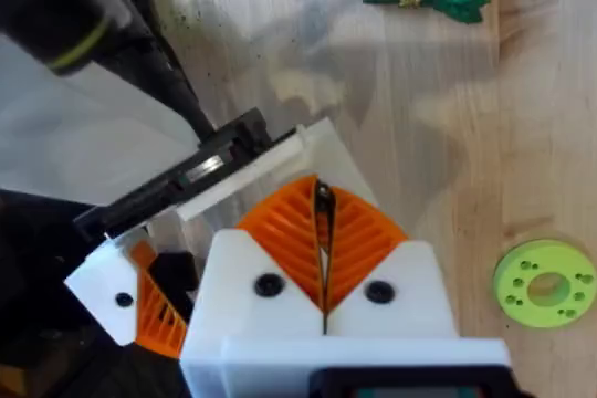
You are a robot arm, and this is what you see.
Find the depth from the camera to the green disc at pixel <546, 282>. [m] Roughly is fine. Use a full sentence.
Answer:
The distance from the camera to the green disc at pixel <546, 282> is 0.39 meters.
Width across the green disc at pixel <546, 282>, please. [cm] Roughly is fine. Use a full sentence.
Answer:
From the image, the width of the green disc at pixel <546, 282> is estimated at 9 centimeters.
